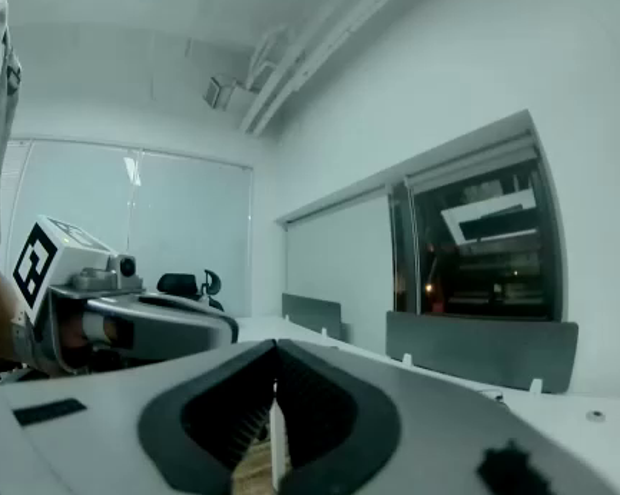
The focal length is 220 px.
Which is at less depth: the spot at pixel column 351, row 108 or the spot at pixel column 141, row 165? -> spot at pixel column 351, row 108
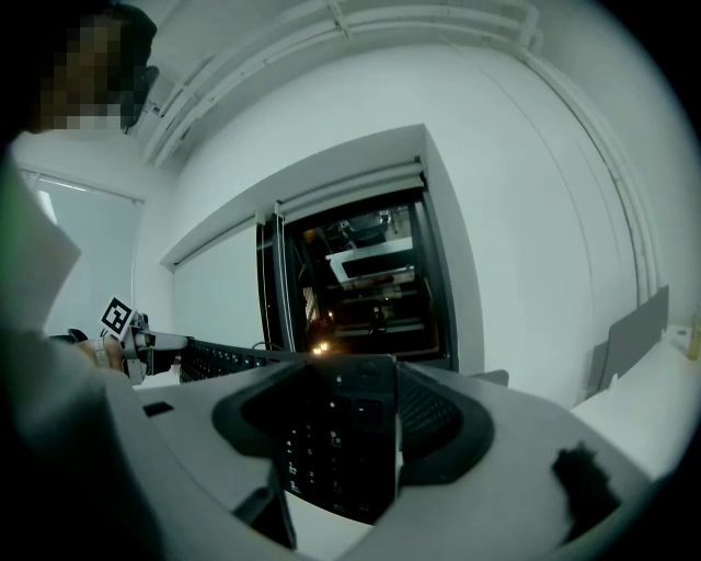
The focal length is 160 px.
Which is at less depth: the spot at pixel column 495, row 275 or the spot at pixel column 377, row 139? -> spot at pixel column 495, row 275
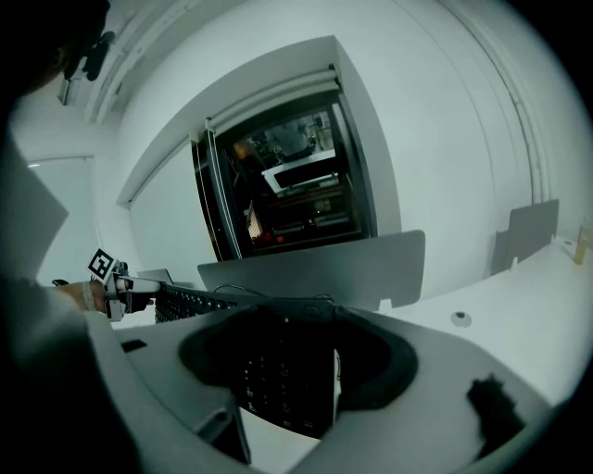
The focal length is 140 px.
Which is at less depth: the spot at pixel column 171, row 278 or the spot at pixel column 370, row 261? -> spot at pixel column 370, row 261
